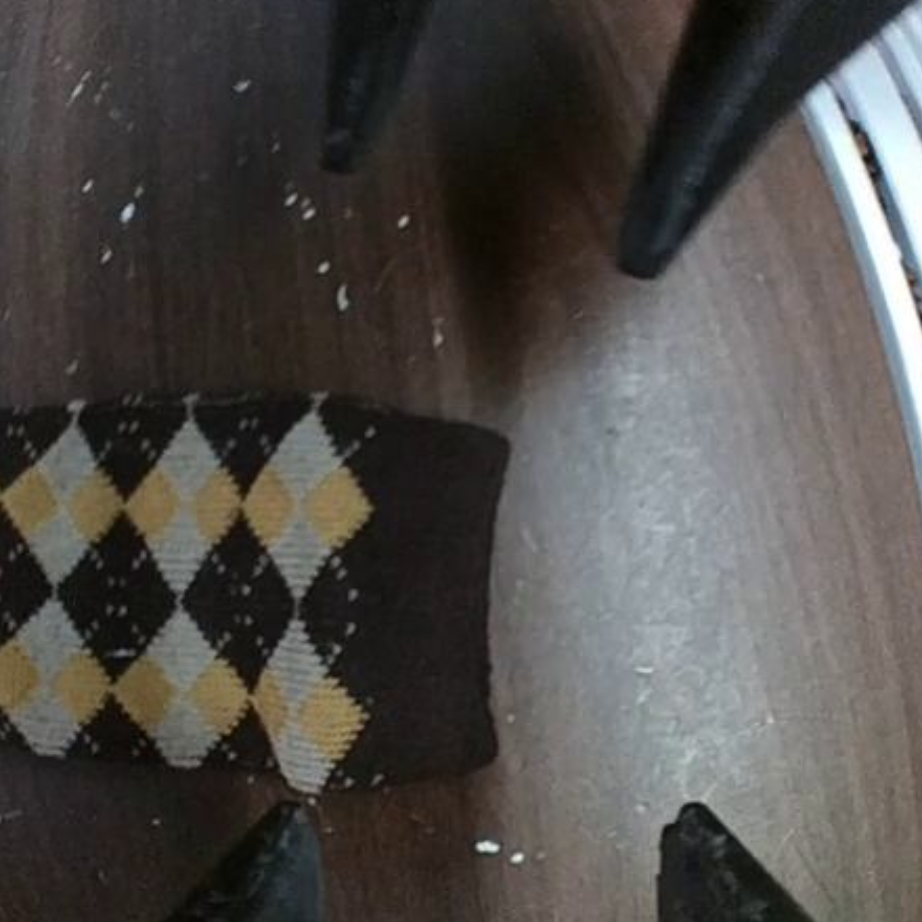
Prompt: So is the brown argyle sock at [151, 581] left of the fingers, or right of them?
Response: left

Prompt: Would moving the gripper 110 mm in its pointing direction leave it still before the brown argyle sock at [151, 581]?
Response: no

